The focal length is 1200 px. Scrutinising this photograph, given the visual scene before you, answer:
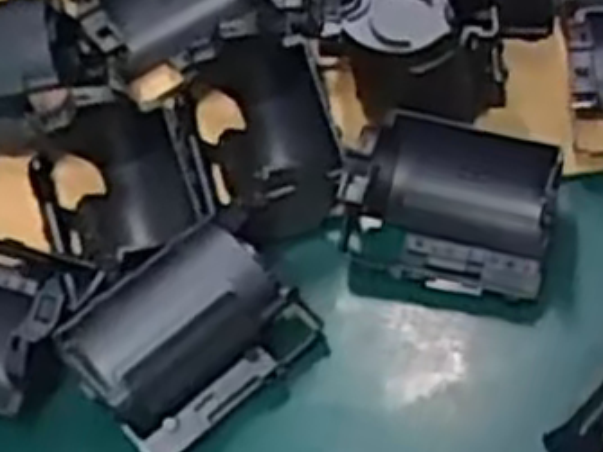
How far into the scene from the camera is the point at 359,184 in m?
0.407

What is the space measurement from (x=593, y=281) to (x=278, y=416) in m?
0.120

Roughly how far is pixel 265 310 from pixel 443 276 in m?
0.066

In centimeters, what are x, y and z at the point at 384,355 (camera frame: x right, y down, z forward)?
(2.8, 4.5, 41.7)

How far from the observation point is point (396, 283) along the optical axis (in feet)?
1.394

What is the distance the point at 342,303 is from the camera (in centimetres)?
42.8

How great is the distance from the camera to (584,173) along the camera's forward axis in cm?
43.0

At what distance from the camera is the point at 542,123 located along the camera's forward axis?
444mm

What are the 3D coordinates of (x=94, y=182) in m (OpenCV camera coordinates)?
(-0.072, -0.015, 0.459)

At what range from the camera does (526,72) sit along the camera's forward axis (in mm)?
464

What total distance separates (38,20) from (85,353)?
13.7cm

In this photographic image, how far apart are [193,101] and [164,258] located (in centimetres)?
9.1

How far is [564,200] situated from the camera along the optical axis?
435mm

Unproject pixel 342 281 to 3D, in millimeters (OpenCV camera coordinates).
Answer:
(15, 20, 434)

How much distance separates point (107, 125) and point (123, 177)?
2.0cm

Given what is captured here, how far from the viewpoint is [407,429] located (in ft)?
1.362

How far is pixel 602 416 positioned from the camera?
1.126 feet
